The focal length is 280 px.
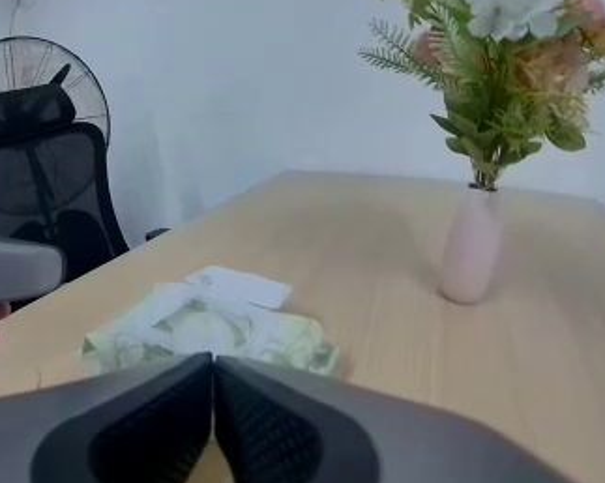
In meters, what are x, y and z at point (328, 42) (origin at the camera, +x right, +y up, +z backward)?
(0.112, 0.614, -0.785)

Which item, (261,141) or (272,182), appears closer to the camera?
(272,182)

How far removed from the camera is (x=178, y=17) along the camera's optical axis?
87.7 centimetres

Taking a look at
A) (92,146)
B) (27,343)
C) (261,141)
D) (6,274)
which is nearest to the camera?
(6,274)

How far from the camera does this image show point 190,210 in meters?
1.259

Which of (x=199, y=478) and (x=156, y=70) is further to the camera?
(x=156, y=70)

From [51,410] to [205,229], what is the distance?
1.588 ft

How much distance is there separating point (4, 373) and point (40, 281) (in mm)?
223

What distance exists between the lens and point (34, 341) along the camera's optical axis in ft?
0.693

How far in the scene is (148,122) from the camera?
1137mm

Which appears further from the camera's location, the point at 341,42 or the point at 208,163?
the point at 208,163

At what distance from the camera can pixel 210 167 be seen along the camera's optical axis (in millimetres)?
1124

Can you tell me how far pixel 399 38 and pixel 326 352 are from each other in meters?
0.262

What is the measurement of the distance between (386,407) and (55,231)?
37.28 inches

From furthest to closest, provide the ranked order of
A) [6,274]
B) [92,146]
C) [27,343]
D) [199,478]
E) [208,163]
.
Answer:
1. [208,163]
2. [92,146]
3. [27,343]
4. [199,478]
5. [6,274]

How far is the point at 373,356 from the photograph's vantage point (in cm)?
25.5

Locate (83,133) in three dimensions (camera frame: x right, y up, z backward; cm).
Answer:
(-70.0, 35.8, -69.9)

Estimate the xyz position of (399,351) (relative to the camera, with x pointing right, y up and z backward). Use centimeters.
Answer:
(9.2, -10.0, -26.1)

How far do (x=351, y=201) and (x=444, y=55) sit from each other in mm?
461

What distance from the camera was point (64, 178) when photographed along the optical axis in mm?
660

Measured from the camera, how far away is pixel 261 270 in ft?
1.257

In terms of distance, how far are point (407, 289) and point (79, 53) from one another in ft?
6.351

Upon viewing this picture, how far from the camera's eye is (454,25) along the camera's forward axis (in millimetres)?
158
